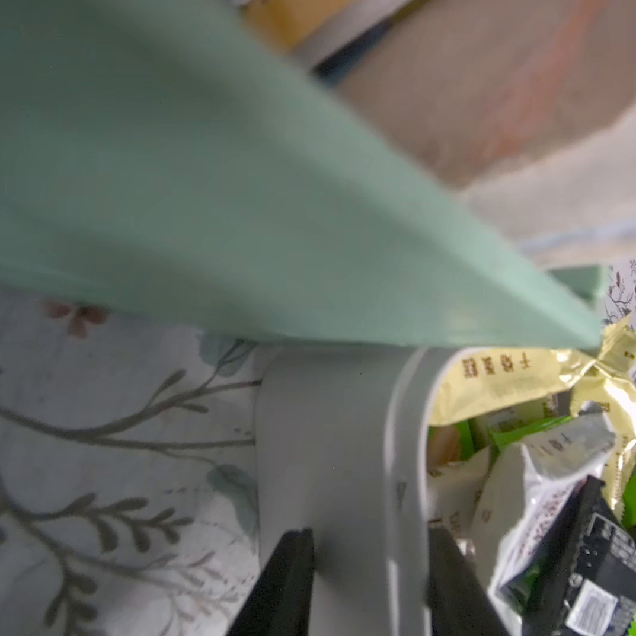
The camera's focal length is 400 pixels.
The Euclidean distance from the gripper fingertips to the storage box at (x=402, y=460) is 2.9cm.
